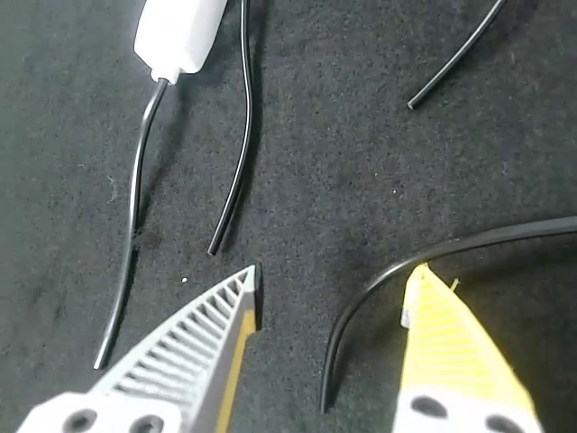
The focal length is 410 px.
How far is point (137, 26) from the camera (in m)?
0.21
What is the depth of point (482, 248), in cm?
13.4
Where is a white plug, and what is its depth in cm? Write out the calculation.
Location: (177, 29)
Opposite edges: (137, 27), (212, 45)
Span in pixels = sqrt((212 - 137)^2 + (45 - 27)^2) = 77 px
True span: about 3.3 cm
Distance from the camera = focal length * true span / span in pixels = 410 * 3.3 / 77 = 17.6 cm
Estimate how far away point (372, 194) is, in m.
0.15
